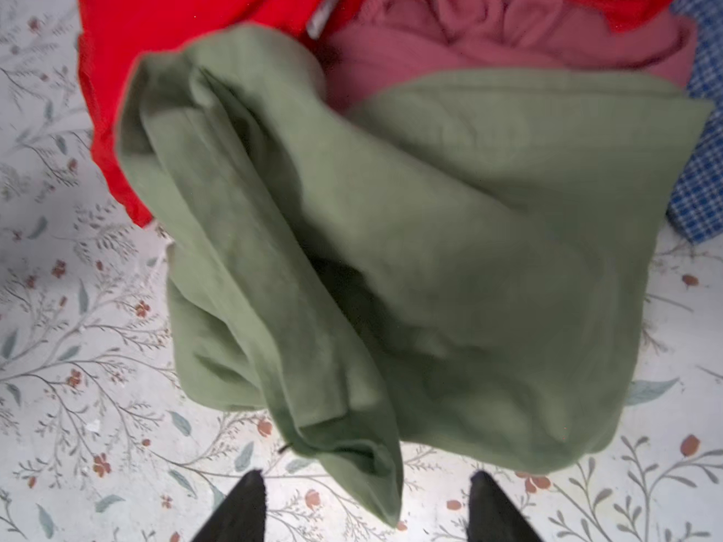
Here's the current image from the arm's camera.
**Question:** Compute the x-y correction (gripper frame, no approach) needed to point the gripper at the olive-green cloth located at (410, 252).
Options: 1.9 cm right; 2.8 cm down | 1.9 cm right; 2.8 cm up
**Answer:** 1.9 cm right; 2.8 cm up

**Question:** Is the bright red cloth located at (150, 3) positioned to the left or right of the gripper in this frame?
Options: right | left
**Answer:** left

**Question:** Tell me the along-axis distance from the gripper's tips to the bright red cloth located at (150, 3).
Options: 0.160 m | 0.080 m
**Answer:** 0.160 m

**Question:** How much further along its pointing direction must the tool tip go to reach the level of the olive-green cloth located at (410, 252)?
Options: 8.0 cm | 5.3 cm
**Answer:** 8.0 cm

